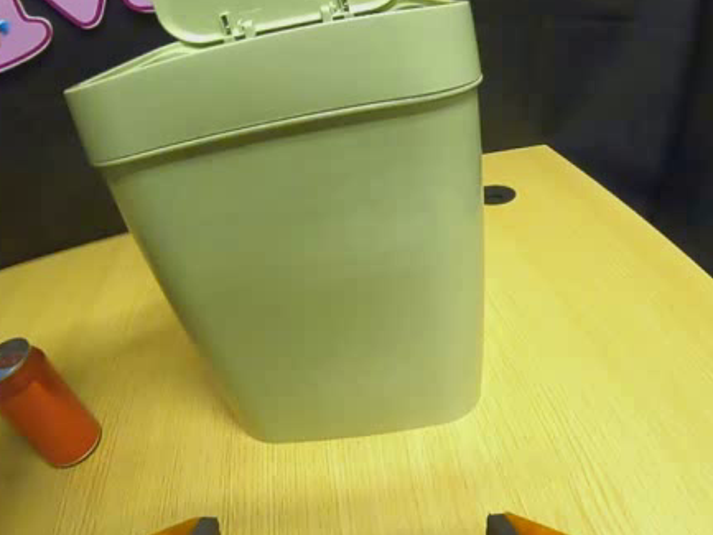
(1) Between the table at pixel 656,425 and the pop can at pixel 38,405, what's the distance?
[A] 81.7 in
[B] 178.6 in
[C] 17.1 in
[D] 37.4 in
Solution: C
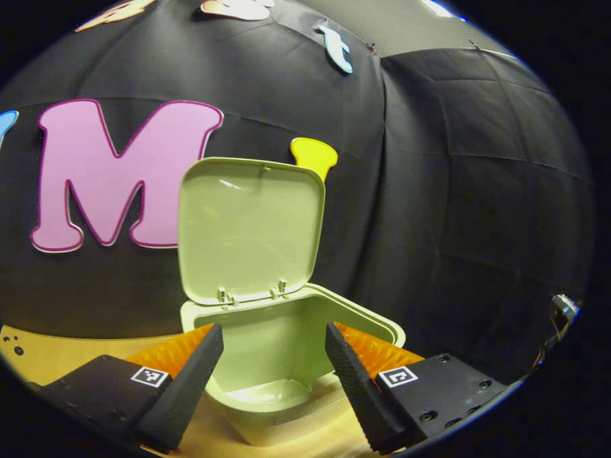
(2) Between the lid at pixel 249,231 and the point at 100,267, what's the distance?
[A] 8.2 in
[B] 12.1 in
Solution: B
